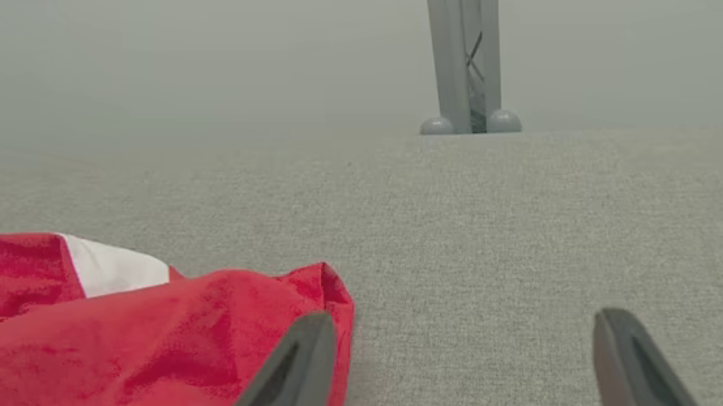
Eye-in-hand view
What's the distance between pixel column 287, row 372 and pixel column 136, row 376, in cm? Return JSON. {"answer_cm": 13}
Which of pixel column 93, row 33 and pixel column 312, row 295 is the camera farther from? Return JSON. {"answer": "pixel column 93, row 33"}
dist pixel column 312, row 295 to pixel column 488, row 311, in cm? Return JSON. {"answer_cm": 8}
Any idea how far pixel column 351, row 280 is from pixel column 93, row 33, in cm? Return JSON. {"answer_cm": 57}
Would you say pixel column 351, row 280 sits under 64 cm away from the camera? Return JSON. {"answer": true}
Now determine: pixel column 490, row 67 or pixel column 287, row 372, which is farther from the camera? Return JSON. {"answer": "pixel column 490, row 67"}
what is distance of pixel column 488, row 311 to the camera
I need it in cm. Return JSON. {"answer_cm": 27}
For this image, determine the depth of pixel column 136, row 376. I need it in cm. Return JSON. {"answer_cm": 20}
